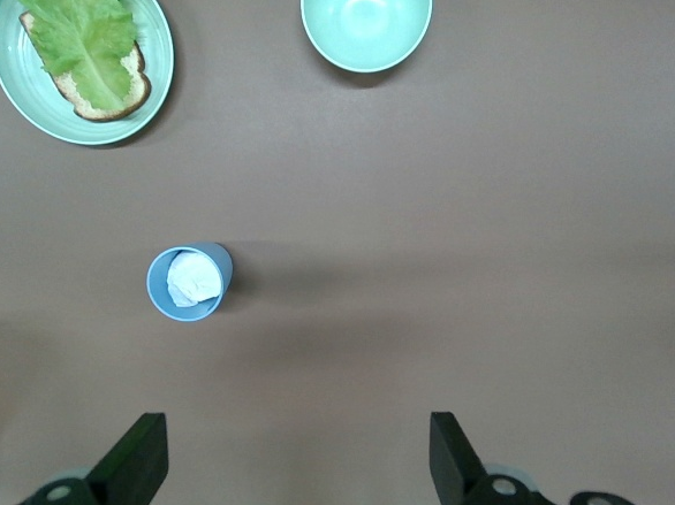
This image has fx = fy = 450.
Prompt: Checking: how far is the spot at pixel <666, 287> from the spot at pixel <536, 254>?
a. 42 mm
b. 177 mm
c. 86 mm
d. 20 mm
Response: b

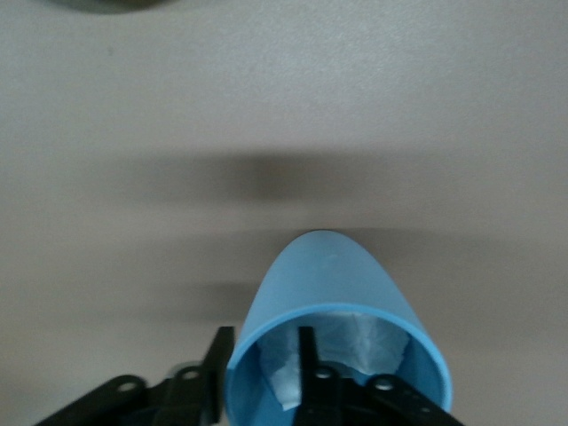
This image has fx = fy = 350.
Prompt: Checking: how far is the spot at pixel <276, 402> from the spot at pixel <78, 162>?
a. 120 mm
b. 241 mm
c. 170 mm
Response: c

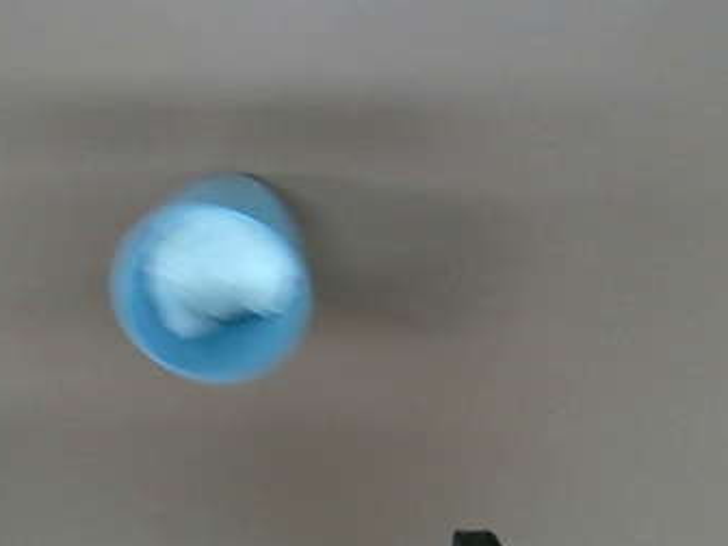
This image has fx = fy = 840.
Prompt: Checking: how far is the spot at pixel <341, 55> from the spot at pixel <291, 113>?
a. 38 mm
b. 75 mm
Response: a

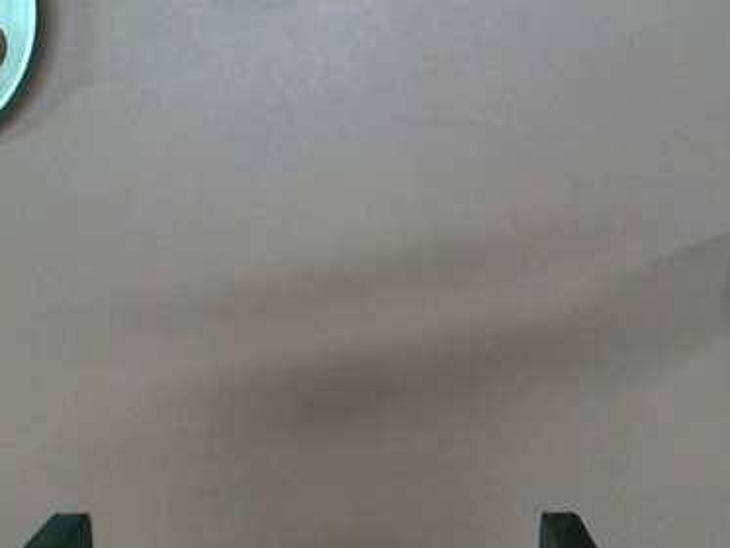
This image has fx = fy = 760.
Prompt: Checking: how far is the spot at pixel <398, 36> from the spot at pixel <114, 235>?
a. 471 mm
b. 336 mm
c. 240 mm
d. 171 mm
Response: c

